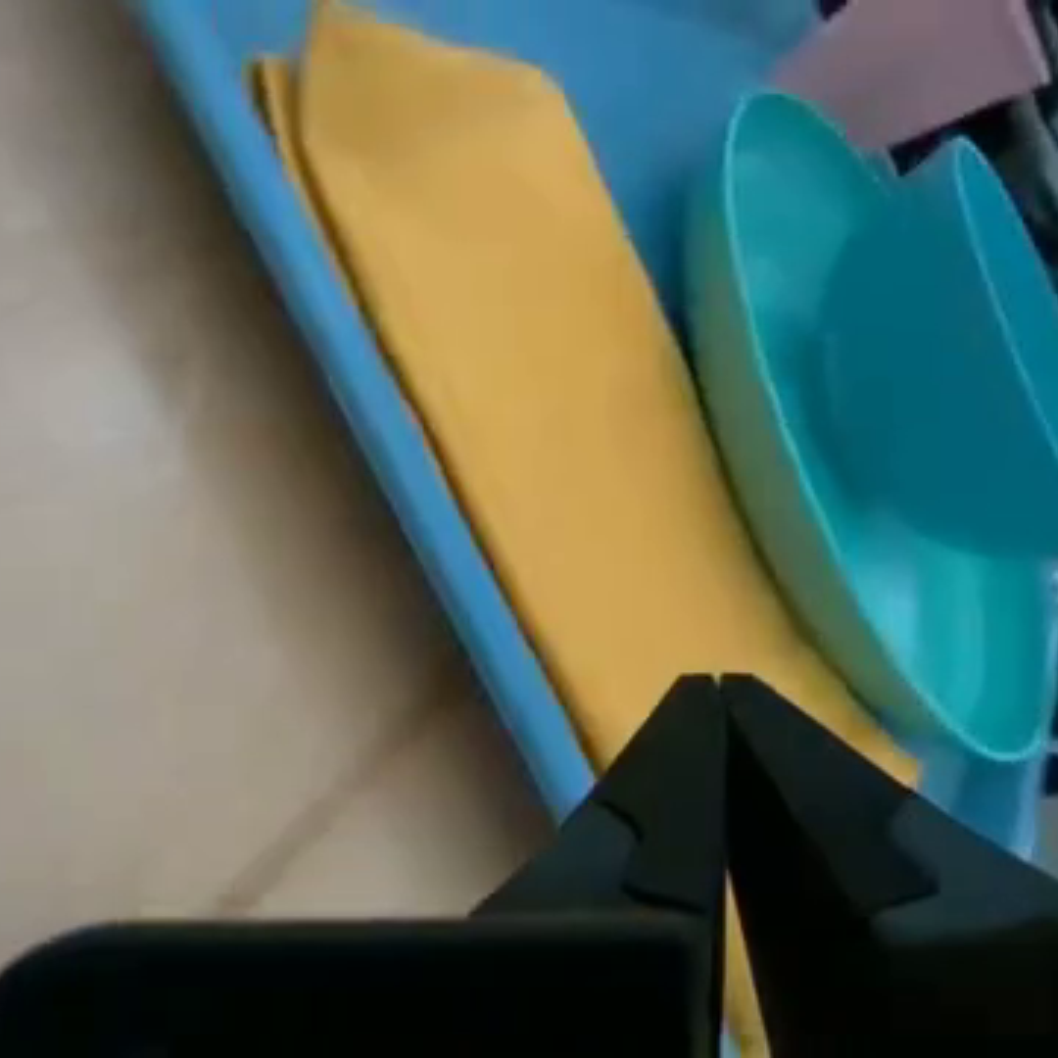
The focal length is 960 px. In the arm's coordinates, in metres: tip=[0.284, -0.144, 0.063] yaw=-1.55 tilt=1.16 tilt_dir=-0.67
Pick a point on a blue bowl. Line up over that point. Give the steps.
Blue bowl: pixel (968, 421)
Spot straight below the gripper: (273, 779)
Error right in the image ~ 0.163 m
Error up in the image ~ 0.121 m
Image right, in the arm's axes = (cos(yaw), sin(yaw)) = (cos(-1.55), sin(-1.55)) = (0.021, -1.000)
Image up, in the arm's axes = (-sin(yaw), cos(yaw)) = (1.000, 0.021)
Move = error right * image right + error up * image up = 0.163 * (0.021, -1.000) + 0.121 * (1.000, 0.021) = (0.124, -0.160) m
New position = tip + move = (0.284, -0.144) + (0.124, -0.160) = (0.408, -0.304) m
Distance to move = sqrt(0.124**2 + (-0.160)**2) = 0.202 m
Already lined up (within 0.02 m)? 0.202 >= 0.02, so no
